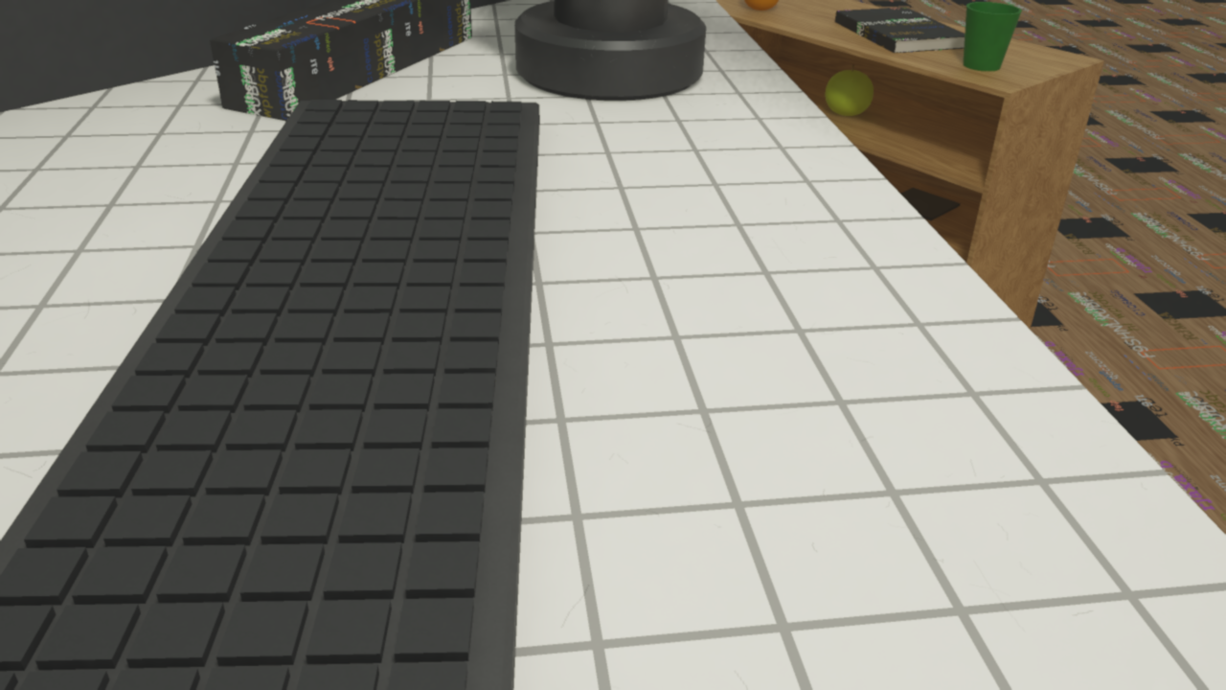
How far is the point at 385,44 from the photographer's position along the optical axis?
2.030ft

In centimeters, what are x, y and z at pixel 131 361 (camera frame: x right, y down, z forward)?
(-15.3, 0.5, 32.2)

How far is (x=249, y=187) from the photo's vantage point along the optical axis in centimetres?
44.2

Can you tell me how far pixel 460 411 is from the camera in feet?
0.97

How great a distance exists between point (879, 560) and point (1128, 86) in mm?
3823

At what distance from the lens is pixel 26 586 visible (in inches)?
9.23

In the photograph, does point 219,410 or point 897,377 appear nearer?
point 219,410

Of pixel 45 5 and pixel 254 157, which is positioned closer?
pixel 254 157

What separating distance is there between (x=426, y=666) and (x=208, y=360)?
14.8cm

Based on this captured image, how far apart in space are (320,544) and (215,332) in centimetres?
12.1

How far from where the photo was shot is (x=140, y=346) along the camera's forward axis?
329 mm

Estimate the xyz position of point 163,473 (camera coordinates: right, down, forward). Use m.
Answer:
(-0.120, 0.034, 0.270)

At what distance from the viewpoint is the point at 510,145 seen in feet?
1.59

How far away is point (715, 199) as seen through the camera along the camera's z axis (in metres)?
0.48

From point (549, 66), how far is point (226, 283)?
29.2 cm

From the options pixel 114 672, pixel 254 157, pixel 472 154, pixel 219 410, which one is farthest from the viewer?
pixel 254 157

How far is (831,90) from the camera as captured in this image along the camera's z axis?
1554 millimetres
